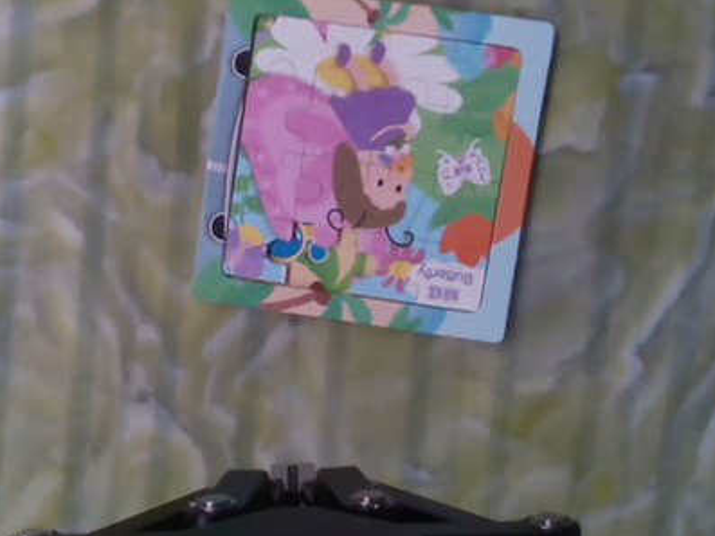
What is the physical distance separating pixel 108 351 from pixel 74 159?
0.09 meters

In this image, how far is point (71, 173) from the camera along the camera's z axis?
0.37 meters

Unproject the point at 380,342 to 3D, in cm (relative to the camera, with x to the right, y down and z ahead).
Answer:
(1.1, 3.5, 38.7)

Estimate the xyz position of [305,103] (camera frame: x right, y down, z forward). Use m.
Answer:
(-0.024, -0.076, 0.371)

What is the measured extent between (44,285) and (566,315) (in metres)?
0.25

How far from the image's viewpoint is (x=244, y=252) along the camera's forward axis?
1.234ft

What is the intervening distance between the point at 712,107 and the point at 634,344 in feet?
0.38

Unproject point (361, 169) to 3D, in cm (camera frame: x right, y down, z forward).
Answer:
(0.2, -4.5, 37.4)

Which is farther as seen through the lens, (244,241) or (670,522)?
(670,522)

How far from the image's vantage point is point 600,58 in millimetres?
380

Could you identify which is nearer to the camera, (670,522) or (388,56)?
(388,56)

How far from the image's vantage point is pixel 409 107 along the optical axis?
0.37 metres

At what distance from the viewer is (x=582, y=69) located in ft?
1.25

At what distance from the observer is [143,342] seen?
1.254 feet

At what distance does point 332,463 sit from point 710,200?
0.704ft

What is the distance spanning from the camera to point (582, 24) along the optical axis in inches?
14.89

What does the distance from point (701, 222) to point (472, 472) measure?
158 millimetres

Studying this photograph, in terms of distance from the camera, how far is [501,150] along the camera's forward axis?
37.7 cm

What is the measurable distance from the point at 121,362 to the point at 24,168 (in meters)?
0.10

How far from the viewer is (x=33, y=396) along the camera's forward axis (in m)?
0.38
